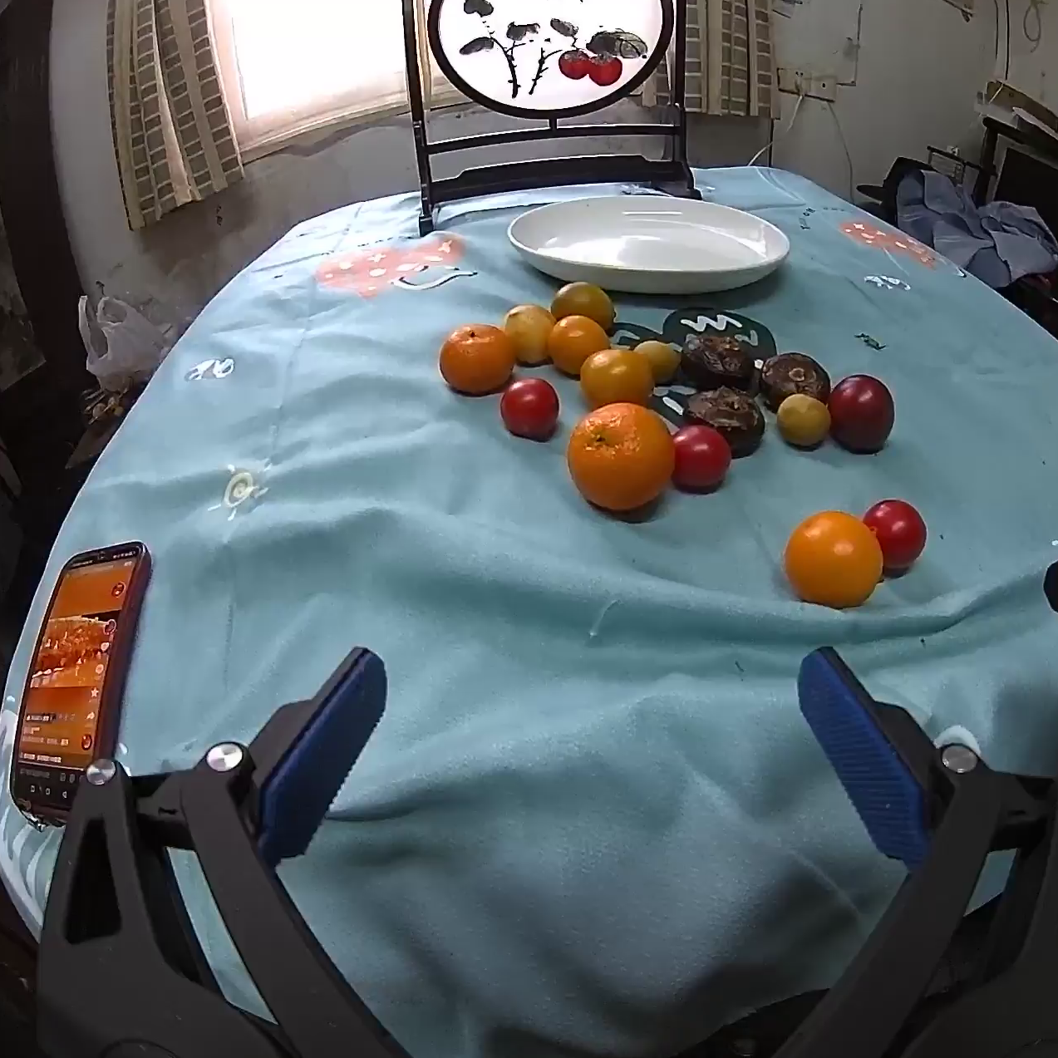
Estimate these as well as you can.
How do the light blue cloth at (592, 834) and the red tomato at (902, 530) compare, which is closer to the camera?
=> light blue cloth
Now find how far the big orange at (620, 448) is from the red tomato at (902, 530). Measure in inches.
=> 5
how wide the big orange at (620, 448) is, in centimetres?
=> 4
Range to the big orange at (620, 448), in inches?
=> 8
